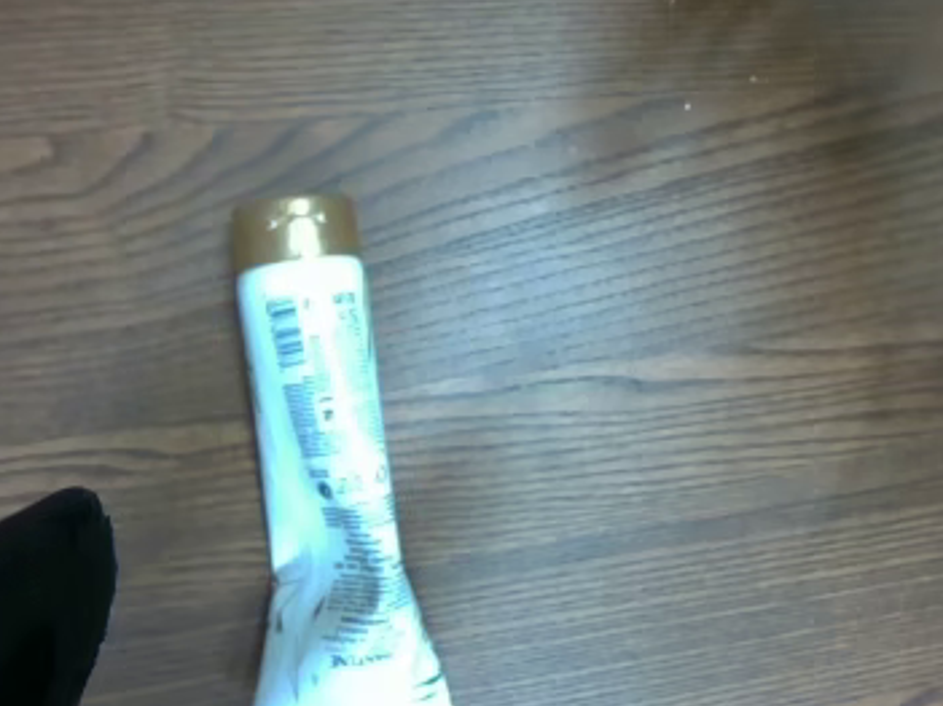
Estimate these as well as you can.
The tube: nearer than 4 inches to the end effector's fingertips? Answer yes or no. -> No
